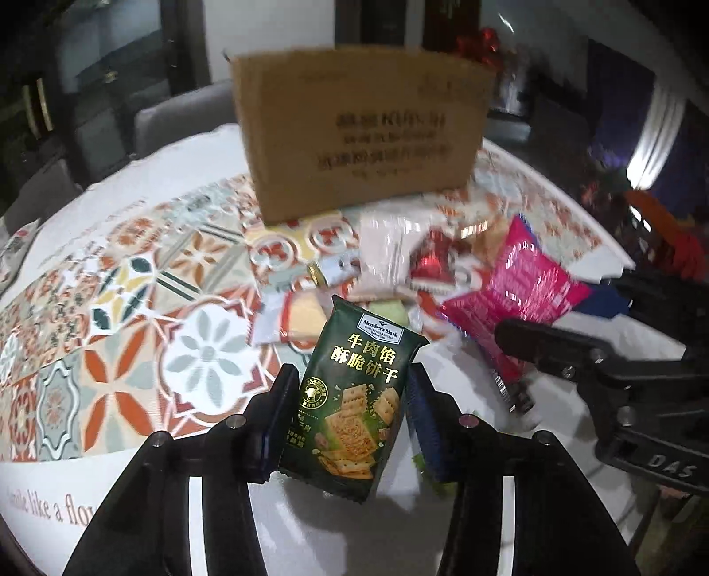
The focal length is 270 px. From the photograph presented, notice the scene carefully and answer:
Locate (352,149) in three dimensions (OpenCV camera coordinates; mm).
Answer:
(1, -121, 194)

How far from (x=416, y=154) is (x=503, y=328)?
7.45 inches

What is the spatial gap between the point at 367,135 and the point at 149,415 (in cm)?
25.6

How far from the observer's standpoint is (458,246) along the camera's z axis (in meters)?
0.220

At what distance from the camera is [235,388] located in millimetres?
144

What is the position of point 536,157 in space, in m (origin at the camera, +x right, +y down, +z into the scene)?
(1.049, -0.816, 1.120)

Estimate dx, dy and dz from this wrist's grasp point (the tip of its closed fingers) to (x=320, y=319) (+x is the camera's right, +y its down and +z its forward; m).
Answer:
(-0.018, -0.024, 0.034)

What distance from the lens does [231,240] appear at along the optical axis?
0.221 m

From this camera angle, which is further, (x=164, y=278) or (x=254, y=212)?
(x=254, y=212)

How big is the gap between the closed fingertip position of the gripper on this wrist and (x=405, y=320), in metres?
0.054

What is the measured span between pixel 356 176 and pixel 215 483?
0.755 ft

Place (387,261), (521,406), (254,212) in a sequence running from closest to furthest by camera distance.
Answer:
(521,406) → (387,261) → (254,212)

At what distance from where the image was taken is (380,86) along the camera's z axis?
15.3cm

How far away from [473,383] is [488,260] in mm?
104

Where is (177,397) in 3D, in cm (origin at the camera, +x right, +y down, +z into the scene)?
(-10.8, 6.0, 13.7)

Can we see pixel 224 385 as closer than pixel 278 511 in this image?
No

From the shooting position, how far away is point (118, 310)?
0.568 ft

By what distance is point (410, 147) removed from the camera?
21.0 centimetres

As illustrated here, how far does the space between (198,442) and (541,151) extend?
1.712 m

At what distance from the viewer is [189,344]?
0.159 m

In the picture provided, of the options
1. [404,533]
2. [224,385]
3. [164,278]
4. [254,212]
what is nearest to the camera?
[404,533]

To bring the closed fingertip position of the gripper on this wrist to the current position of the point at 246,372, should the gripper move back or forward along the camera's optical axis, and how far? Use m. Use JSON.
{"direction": "forward", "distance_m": 0.020}

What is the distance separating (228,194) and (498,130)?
2.843 meters

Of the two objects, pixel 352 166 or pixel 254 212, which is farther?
pixel 254 212

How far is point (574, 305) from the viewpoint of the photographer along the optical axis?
96mm

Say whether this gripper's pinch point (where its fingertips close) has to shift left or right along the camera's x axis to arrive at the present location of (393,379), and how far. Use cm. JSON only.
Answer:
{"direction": "right", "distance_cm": 1.8}

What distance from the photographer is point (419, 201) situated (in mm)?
259
